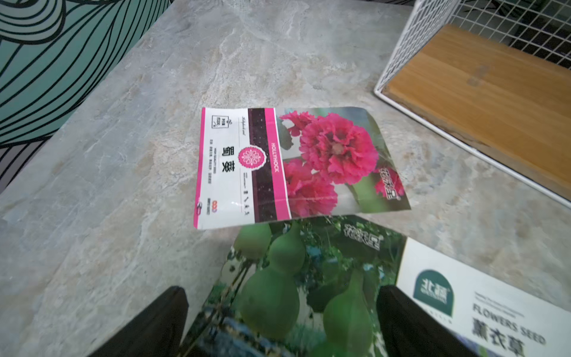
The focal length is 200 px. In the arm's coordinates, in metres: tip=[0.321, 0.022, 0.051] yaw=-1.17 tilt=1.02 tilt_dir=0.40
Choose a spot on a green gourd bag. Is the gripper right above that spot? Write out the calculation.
Green gourd bag: at (303, 278)
Going straight down, the gripper lands at: (282, 298)
Error right in the picture ~ 0.015 m
Error up in the picture ~ 0.011 m
Picture right, in the arm's axes = (cos(yaw), sin(yaw)) = (cos(-1.17), sin(-1.17)) = (0.390, -0.921)
Picture up, in the arm's axes = (-sin(yaw), cos(yaw)) = (0.921, 0.390)
Move = error right * picture right + error up * picture up = 0.015 * (0.390, -0.921) + 0.011 * (0.921, 0.390) = (0.016, -0.010) m
Target = tip + move = (0.321, 0.022) + (0.016, -0.010) = (0.337, 0.012) m
Length of the move = sqrt(0.016**2 + (-0.010)**2) = 0.019 m
Lined up (within 0.02 m)? 0.019 < 0.02, so yes
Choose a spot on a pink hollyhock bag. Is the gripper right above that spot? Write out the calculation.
Pink hollyhock bag: at (296, 166)
Going straight down, the gripper lands at: (282, 298)
Error right in the picture ~ 0.012 m
Error up in the picture ~ 0.096 m
Picture right, in the arm's axes = (cos(yaw), sin(yaw)) = (cos(-1.17), sin(-1.17)) = (0.390, -0.921)
Picture up, in the arm's axes = (-sin(yaw), cos(yaw)) = (0.921, 0.390)
Move = error right * picture right + error up * picture up = 0.012 * (0.390, -0.921) + 0.096 * (0.921, 0.390) = (0.093, 0.026) m
Target = tip + move = (0.321, 0.022) + (0.093, 0.026) = (0.414, 0.048) m
Length of the move = sqrt(0.093**2 + 0.026**2) = 0.097 m
Lined up (within 0.02 m)? 0.097 >= 0.02, so no
